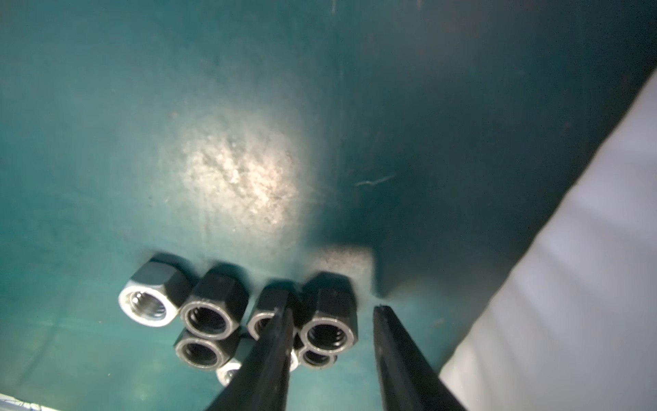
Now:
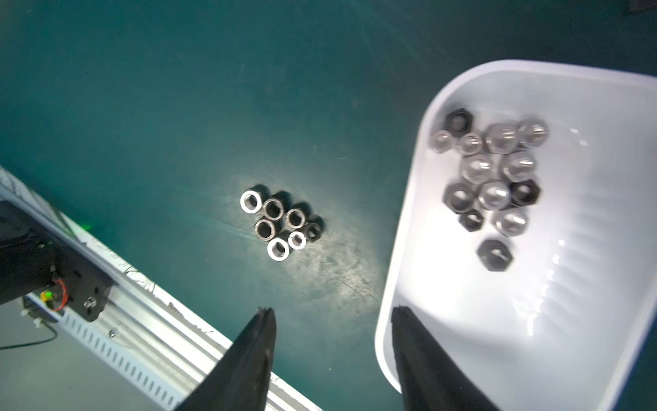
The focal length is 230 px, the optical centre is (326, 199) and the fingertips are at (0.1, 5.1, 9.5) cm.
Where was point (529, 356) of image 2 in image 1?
out of view
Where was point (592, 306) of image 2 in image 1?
out of view
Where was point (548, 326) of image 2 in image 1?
out of view
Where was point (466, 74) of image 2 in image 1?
out of view
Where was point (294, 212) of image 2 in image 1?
[266, 319]
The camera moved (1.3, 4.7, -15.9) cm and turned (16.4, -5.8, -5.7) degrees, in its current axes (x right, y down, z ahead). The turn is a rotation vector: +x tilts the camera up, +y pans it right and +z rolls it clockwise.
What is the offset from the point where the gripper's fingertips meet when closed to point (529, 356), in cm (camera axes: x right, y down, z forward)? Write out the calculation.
Match in image 1: out of view, so can't triangulate
Depth by eye: about 21.5 cm
Right of the camera: about 19.0 cm
Down from the camera: about 13.7 cm
Offset = (right, down, depth) - fingertips = (19.0, 13.7, 21.5) - (0.1, 5.1, 9.5) = (18.9, 8.6, 12.0) cm
Would the fingertips close on that exact spot? no
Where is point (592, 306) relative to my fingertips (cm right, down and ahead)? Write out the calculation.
Match in image 1: out of view, so can't triangulate
Depth by eye: about 18.2 cm
Right of the camera: about 21.0 cm
Down from the camera: about 7.9 cm
Offset = (right, down, depth) - fingertips = (21.0, 7.9, 18.2) - (0.1, 5.1, 9.5) = (20.9, 2.8, 8.7) cm
Would the fingertips close on that exact spot? no
